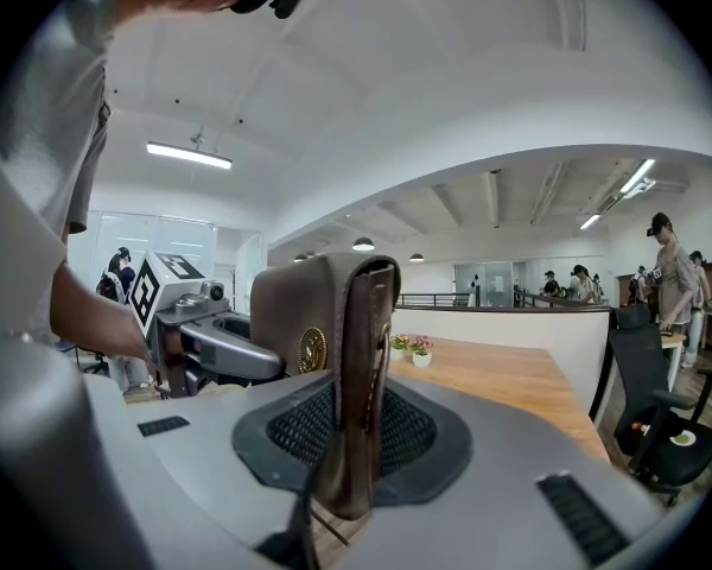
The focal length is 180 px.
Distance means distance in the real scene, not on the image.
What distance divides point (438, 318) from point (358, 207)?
1622mm

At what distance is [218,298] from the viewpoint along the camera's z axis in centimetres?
19.6

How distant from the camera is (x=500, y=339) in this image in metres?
1.00

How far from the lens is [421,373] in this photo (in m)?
0.75

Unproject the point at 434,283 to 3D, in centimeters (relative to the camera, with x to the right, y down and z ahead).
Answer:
(329.2, -7.2, 709.3)

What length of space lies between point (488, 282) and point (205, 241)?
362.59 inches

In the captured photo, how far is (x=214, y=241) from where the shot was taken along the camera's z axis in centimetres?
287.2

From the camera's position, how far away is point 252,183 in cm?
315.0

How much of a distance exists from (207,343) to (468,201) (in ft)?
19.88

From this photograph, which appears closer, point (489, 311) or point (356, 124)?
point (489, 311)

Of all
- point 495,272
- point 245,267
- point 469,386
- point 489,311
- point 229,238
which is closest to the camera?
point 469,386

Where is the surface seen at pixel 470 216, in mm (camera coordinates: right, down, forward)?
(3935, -2358, 5303)

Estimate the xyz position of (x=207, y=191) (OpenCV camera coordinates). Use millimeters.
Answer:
(-2814, -1741, 2593)

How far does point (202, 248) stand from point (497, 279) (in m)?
9.42

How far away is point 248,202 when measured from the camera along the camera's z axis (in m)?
3.21

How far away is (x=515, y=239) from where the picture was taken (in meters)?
4.92

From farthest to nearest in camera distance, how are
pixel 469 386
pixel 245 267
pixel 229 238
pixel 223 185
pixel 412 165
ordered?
pixel 245 267
pixel 229 238
pixel 223 185
pixel 412 165
pixel 469 386

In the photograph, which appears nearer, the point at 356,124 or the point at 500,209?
the point at 356,124

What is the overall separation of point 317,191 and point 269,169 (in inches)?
59.55

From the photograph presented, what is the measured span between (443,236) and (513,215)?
2.66 m

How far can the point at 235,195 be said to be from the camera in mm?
2992

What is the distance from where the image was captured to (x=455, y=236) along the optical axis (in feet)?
20.44

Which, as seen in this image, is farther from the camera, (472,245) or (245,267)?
(472,245)
